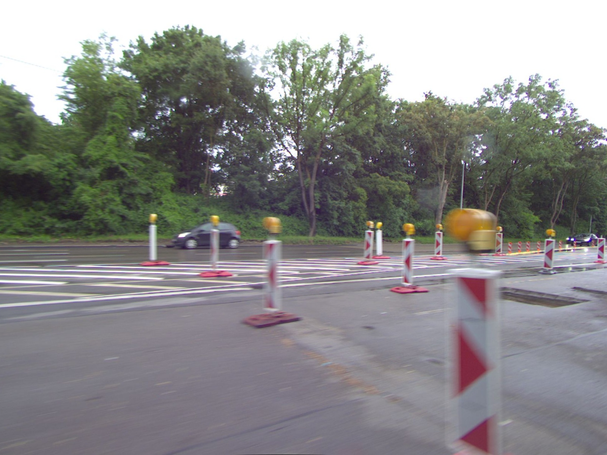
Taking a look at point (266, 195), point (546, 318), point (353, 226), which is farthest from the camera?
point (353, 226)

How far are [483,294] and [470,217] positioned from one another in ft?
121

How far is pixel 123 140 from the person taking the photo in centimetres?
2376

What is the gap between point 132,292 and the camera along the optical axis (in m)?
7.49

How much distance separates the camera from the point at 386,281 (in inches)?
384

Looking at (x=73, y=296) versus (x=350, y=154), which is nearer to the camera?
(x=73, y=296)

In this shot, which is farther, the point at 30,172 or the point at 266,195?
the point at 266,195

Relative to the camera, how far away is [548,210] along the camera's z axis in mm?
52563

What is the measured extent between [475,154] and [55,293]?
49.8m

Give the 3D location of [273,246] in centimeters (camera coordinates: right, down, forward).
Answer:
(-48, 29, 593)

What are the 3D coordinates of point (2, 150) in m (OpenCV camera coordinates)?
(-15.36, -3.78, 18.32)

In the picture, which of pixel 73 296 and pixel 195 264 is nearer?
pixel 73 296

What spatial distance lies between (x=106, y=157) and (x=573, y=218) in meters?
66.4

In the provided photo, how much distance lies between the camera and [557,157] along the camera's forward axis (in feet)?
133

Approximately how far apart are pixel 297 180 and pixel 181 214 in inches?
397

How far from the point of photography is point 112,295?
7152 mm

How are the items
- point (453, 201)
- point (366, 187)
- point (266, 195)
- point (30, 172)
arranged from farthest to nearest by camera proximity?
point (453, 201) → point (366, 187) → point (266, 195) → point (30, 172)

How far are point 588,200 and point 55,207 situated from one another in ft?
237

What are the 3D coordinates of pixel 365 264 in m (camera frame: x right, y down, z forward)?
(2.31, 1.32, 14.18)

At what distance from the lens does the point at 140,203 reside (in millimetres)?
23747

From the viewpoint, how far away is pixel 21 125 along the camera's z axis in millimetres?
19602

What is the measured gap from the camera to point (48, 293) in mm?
6909

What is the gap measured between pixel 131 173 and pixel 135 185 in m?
0.78
